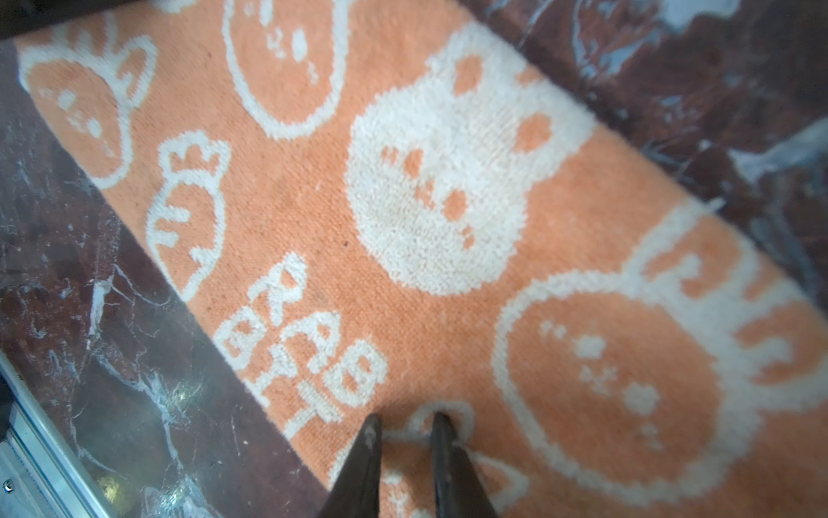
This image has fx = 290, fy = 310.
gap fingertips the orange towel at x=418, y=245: 6cm.
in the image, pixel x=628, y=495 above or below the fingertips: Below.
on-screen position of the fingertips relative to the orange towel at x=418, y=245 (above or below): Below.
